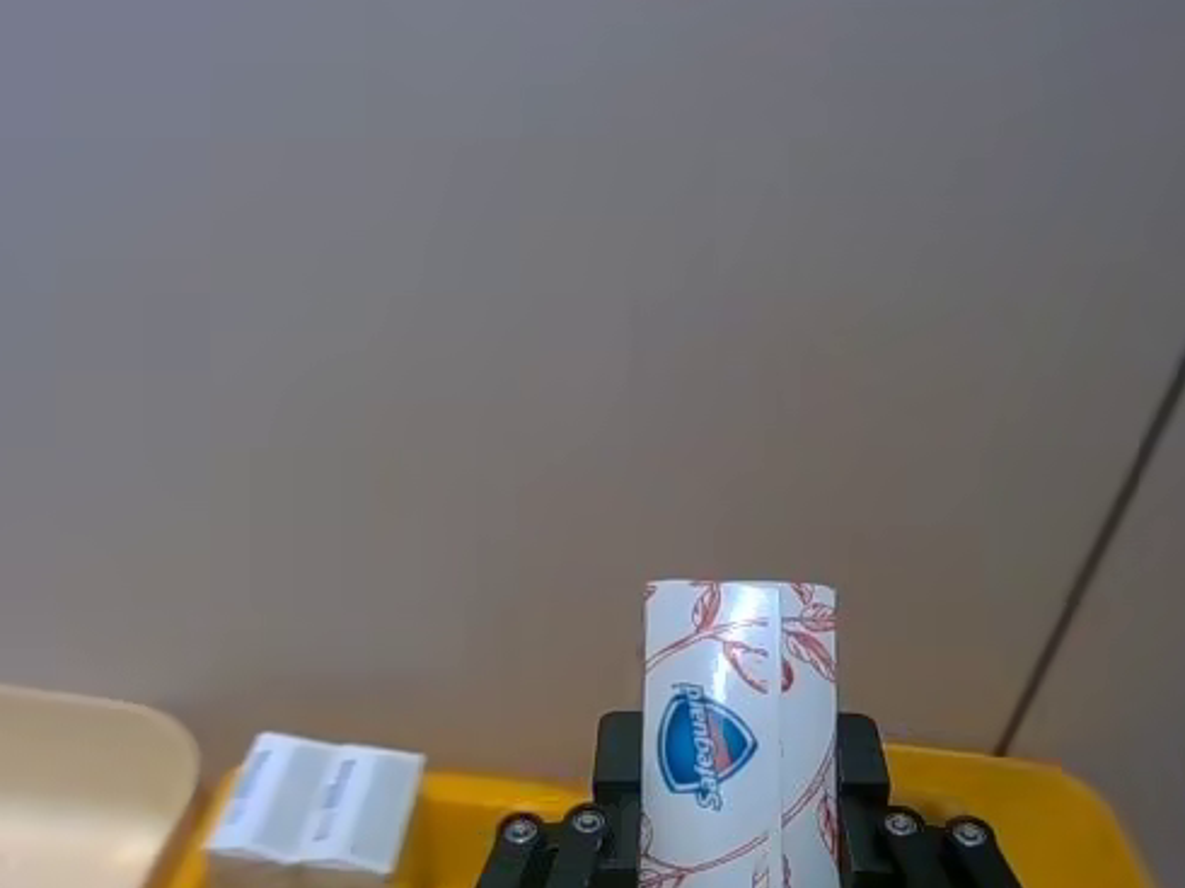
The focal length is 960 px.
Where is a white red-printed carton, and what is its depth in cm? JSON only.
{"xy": [736, 654], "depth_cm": 16.2}
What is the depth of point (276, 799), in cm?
37.3
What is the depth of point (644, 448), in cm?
35.2
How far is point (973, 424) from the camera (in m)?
0.342
